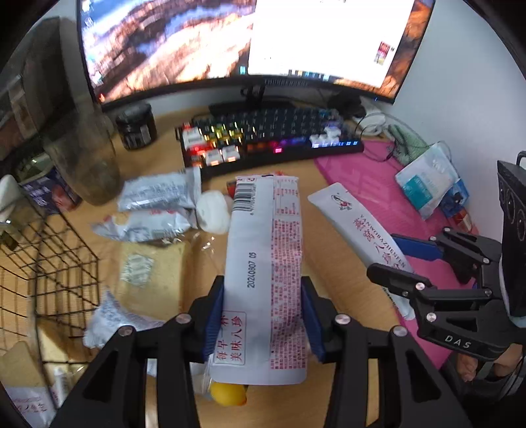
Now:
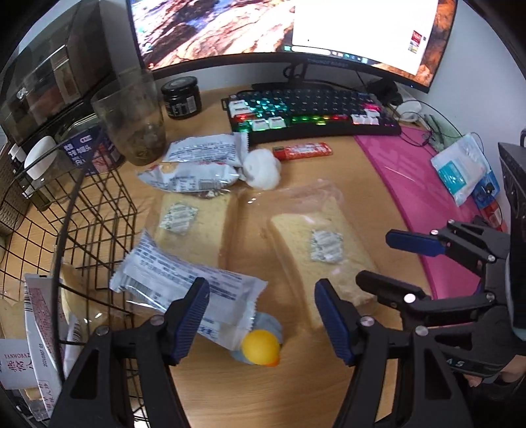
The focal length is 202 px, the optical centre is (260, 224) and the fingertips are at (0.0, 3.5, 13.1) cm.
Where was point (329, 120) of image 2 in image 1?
[286, 146]
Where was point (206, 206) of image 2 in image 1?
[162, 256]
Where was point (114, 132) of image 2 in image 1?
[69, 174]
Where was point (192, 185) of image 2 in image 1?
[146, 236]
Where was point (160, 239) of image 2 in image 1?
[122, 293]
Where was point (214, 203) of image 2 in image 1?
[169, 253]
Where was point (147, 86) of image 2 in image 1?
[97, 122]
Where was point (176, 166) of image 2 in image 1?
[128, 217]
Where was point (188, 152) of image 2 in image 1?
[141, 195]
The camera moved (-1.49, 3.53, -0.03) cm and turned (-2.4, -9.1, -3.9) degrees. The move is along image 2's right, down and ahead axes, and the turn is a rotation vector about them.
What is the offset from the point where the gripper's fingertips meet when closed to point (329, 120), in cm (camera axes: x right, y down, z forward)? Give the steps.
In image 1: (286, 146)
Lens distortion: too large to triangulate
Depth by eye ≈ 26.7 cm
Right of the camera ≈ 10.5 cm
Down from the camera ≈ -15.7 cm
From the fingertips = (right, down, depth) - fingertips = (10.5, -15.7, 26.7) - (0.0, 3.5, 13.1) = (10.5, -19.2, 13.6) cm
Would closing now pinch that exact spot? no
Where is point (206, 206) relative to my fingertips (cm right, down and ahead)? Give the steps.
In image 1: (162, 256)
Lens distortion: too large to triangulate
Depth by eye ≈ 19.1 cm
Right of the camera = (x - centre x) × depth / focal length = (206 - 260) × 19.1 / 202 = -5.1 cm
Down from the camera = (y - centre y) × depth / focal length = (206 - 224) × 19.1 / 202 = -1.7 cm
From the fingertips = (right, down, depth) - fingertips = (-5.1, -1.7, 19.1) - (0.0, 3.5, 13.1) = (-5.1, -5.2, 6.0) cm
Would closing now pinch that exact spot? no
